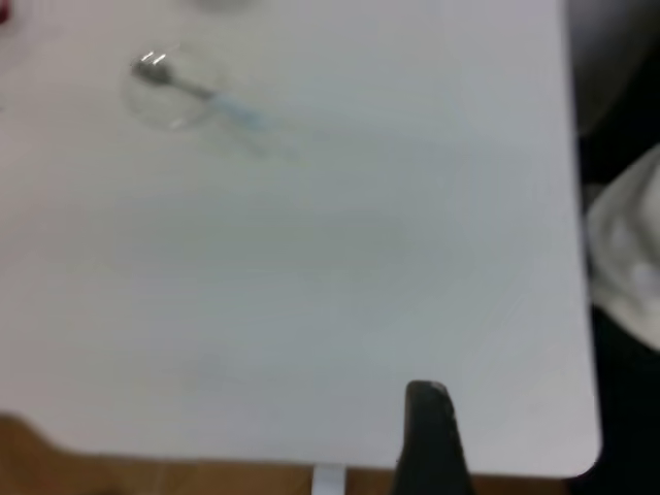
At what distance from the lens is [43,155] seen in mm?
535

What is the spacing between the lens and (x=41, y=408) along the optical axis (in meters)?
0.458

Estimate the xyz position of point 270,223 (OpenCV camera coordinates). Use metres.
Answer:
(-0.046, -0.026, 0.535)

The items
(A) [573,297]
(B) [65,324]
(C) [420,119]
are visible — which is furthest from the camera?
(C) [420,119]

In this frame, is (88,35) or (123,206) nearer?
(123,206)

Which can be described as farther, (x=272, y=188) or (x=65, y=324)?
(x=272, y=188)

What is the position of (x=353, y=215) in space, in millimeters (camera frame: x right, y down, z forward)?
(25, -33, 547)

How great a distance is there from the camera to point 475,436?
488mm

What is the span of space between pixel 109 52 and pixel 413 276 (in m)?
0.344

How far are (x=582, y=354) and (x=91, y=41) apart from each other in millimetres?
514

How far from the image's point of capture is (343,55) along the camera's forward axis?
61.0 cm

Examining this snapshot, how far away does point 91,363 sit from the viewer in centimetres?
47.4

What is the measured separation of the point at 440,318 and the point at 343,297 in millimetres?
82

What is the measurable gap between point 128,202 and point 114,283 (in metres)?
0.072

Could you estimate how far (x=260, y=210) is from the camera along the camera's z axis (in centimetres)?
53.8

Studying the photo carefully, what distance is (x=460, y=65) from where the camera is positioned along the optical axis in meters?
0.621

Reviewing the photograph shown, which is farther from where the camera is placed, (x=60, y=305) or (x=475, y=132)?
(x=475, y=132)

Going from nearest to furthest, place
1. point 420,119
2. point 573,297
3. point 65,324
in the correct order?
point 65,324
point 573,297
point 420,119

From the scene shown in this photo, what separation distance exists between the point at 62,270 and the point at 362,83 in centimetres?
31.7

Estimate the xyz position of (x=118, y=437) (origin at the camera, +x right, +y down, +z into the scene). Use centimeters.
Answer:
(-14.9, 13.3, 45.6)

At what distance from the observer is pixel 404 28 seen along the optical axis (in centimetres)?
63.0

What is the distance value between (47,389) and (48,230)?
0.129 meters

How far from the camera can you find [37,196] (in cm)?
52.0
